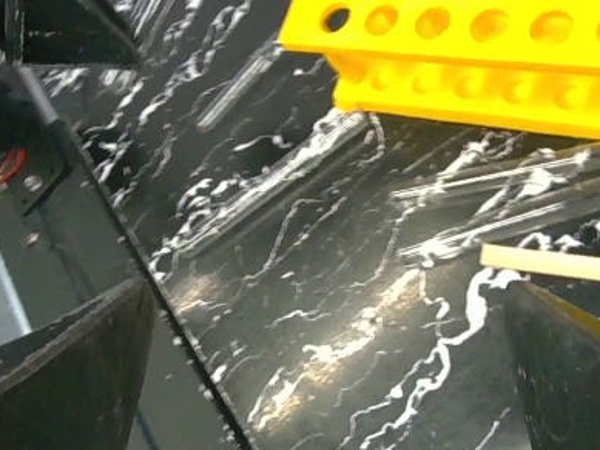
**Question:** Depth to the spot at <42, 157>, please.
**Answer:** about 597 millimetres

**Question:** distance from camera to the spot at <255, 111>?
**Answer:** about 490 millimetres

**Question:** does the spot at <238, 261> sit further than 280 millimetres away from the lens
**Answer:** yes

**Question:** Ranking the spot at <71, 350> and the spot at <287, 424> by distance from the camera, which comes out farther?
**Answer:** the spot at <287, 424>

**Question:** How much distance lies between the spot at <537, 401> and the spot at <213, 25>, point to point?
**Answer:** about 489 millimetres

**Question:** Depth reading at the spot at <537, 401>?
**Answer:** about 123 millimetres

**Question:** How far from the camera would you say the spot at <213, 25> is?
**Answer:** about 543 millimetres

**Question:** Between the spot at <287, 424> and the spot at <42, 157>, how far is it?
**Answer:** about 368 millimetres

